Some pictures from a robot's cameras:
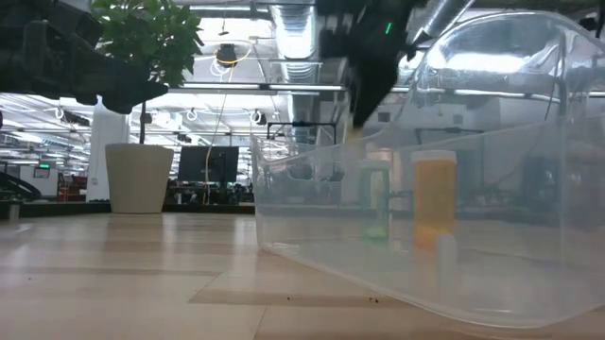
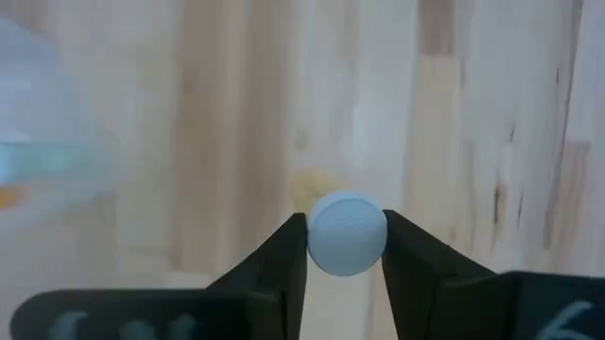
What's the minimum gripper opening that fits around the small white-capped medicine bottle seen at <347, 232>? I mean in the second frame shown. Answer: Approximately 23mm.
